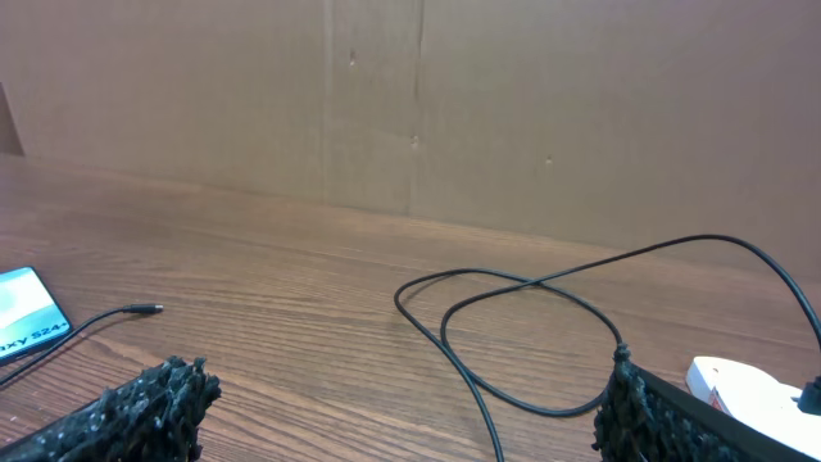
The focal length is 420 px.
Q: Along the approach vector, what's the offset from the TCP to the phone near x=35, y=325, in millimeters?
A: Approx. 225 mm.
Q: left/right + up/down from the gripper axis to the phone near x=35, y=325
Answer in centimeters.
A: Left: 33.3 cm and down: 16.0 cm.
